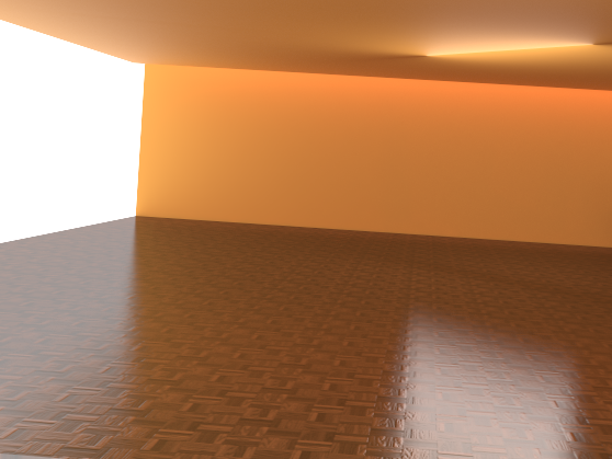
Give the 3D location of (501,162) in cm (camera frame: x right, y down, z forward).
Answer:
(220, -75, 1077)

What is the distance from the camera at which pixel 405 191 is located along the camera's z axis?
10918 millimetres

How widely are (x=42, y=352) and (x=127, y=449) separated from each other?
1.32m

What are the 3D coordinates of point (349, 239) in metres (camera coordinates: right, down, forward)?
(0.44, 0.10, 9.86)

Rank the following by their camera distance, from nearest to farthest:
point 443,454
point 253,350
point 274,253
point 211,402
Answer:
point 443,454 < point 211,402 < point 253,350 < point 274,253

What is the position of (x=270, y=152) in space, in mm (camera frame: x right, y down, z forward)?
(-402, -875, 11075)

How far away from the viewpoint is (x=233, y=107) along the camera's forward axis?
11094mm

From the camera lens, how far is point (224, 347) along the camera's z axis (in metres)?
4.28

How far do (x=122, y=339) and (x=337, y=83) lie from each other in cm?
700

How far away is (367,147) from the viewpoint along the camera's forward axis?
10938 mm

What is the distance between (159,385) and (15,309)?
165 cm

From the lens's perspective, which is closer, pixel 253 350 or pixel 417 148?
pixel 253 350

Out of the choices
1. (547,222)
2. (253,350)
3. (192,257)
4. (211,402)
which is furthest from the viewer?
(547,222)

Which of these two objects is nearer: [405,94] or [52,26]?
[52,26]

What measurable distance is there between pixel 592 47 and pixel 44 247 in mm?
4387

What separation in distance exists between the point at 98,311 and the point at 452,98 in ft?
21.8

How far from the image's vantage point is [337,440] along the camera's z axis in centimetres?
300

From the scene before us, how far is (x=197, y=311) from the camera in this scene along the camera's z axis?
5148mm

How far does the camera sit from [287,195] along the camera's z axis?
11093 millimetres

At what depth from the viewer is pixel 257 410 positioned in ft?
10.8

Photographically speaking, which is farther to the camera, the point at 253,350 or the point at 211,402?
the point at 253,350

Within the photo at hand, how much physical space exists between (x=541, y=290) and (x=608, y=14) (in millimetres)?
2233

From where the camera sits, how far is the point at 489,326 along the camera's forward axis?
5134 millimetres
